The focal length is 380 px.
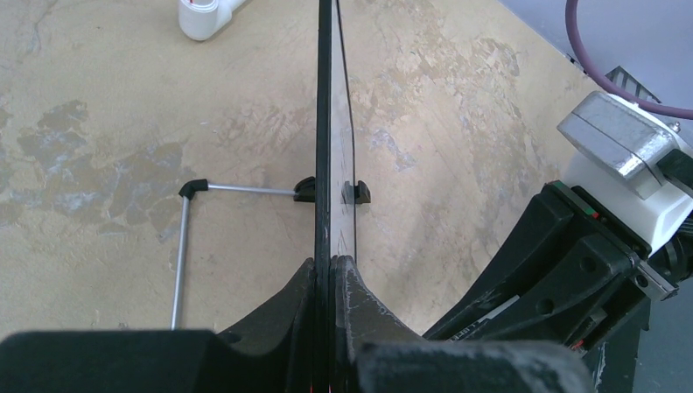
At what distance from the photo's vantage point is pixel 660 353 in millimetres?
445

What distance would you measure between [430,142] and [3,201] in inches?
15.42

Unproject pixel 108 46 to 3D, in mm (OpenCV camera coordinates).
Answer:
(-218, -137, 344)

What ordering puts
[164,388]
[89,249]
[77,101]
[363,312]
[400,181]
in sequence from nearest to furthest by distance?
[164,388] → [363,312] → [89,249] → [77,101] → [400,181]

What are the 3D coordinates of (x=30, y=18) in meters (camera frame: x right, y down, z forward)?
(-0.275, -0.155, 0.329)

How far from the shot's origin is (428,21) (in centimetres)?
50.1

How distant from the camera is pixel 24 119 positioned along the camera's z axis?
11.85 inches

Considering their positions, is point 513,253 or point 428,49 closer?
point 513,253

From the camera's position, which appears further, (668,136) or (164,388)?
(668,136)

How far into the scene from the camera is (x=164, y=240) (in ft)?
1.007

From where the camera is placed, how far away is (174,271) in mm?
302

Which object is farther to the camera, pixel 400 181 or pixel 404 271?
pixel 400 181

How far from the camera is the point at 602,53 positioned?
609 mm

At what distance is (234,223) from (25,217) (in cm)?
15.0

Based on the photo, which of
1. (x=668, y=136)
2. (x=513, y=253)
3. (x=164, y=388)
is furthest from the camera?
(x=513, y=253)

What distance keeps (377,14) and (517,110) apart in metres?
0.225

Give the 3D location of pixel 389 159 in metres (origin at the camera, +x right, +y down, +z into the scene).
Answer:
(0.047, -0.040, 0.407)

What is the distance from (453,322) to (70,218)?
0.292m

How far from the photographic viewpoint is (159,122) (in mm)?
337

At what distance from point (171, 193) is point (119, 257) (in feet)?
0.210

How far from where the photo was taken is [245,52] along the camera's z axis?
1.282 ft

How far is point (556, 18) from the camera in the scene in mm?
575

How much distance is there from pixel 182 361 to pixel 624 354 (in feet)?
1.779
